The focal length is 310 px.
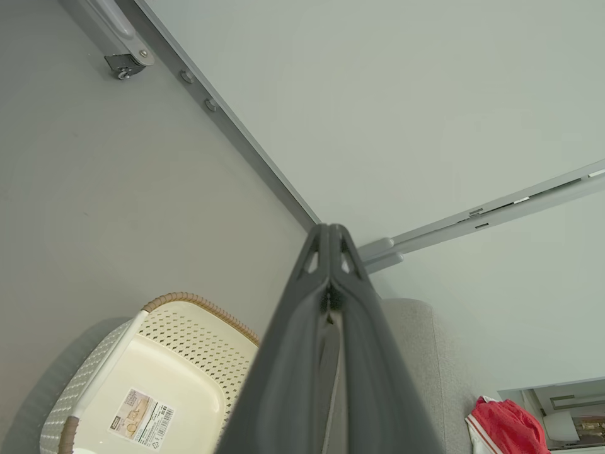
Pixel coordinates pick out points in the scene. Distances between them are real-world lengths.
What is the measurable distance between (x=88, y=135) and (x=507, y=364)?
1.561 m

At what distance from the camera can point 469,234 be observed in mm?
853

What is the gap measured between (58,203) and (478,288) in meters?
1.098

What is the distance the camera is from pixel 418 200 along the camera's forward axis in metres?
0.820

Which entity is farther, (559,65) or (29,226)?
(559,65)

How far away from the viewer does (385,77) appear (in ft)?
2.105

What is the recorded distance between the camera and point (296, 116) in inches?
29.37

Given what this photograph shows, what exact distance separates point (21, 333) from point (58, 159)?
266 millimetres

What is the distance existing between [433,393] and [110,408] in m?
0.522

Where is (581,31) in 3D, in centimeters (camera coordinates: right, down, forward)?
(51.8, -36.2, 50.6)

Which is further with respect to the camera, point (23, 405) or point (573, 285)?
point (573, 285)

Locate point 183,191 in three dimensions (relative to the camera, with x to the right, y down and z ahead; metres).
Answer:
(-0.254, -0.078, 0.673)

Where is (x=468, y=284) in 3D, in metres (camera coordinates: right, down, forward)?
(0.542, 0.187, 0.977)

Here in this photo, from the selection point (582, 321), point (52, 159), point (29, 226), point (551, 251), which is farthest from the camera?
point (582, 321)

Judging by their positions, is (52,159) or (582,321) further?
(582,321)

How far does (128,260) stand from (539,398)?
5259 millimetres

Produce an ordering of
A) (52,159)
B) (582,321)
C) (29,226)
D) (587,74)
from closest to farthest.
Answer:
(29,226) → (52,159) → (587,74) → (582,321)

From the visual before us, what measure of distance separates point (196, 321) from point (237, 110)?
52.7 centimetres

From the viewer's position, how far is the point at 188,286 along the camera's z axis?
609mm

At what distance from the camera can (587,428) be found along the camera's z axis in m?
3.584

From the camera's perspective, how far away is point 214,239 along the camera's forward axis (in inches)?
27.50

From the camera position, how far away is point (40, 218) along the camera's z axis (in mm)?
458

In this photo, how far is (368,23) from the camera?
0.584 metres
